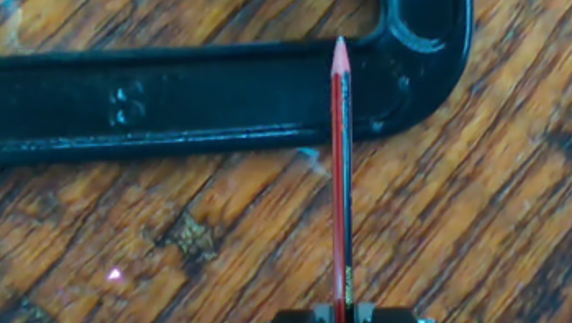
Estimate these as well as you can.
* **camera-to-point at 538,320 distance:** 320 mm
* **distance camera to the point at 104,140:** 327 mm
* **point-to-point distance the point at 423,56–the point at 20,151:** 177 mm
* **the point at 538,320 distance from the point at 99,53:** 222 mm
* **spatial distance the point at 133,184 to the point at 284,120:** 74 mm
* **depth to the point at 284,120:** 319 mm
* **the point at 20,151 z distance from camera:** 329 mm
